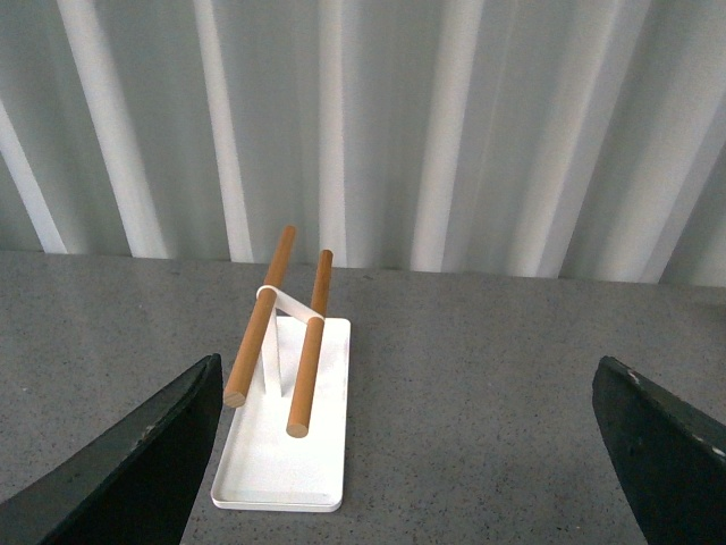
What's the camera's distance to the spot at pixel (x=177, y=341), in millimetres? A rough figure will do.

Estimated at 534 mm.

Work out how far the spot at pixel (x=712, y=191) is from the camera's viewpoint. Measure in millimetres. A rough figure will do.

Roughly 642 mm from the viewpoint.

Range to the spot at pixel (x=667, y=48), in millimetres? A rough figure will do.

About 538 mm.

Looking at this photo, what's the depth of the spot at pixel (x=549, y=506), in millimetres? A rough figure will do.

Maybe 371 mm.

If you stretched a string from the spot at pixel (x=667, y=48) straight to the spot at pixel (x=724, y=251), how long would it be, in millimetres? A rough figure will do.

They're about 340 mm apart.

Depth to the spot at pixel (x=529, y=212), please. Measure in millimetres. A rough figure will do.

Maybe 665 mm.

